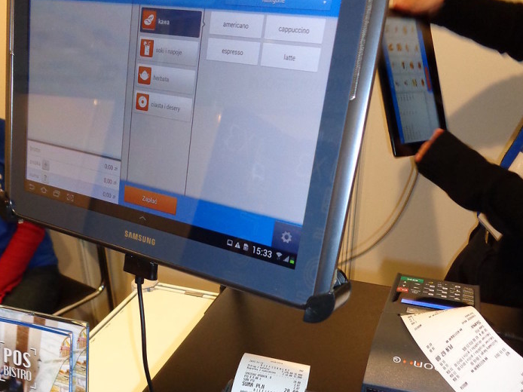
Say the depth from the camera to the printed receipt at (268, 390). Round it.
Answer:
0.57 m
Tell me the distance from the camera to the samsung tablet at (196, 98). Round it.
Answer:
0.50 m
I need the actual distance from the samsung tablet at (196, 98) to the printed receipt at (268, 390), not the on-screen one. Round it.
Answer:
0.23 m
